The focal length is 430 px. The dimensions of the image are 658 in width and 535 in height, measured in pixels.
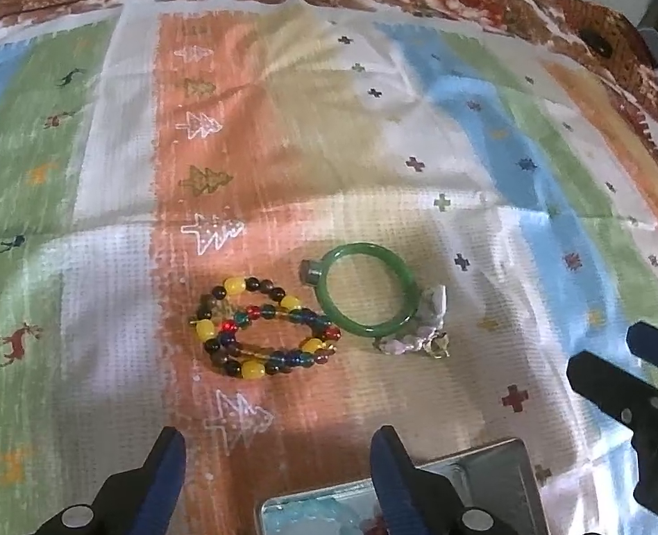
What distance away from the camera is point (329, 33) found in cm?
50.0

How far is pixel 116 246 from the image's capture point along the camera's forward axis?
26.5cm

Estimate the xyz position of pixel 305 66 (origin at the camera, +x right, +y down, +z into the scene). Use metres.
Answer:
(-0.021, -0.232, 0.452)

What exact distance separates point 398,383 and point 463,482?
0.078 meters

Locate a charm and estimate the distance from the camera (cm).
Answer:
[423,337], 28.6 cm

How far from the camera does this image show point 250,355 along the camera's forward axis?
0.253 metres

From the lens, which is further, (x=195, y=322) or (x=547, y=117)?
(x=547, y=117)

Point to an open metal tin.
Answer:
(492,486)

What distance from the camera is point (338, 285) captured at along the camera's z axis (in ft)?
0.989

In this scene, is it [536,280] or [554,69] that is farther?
[554,69]

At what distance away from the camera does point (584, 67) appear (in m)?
0.738

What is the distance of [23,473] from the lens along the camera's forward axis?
6.90 inches

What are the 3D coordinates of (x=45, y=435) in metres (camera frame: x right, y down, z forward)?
(-0.163, 0.093, 0.191)

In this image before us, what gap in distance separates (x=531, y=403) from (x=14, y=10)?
86.9 cm

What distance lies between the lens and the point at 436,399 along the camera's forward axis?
269 millimetres

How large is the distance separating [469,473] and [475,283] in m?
0.152

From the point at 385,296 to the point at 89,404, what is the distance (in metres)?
0.210

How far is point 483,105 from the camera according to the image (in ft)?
1.622

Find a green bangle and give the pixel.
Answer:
(343,319)
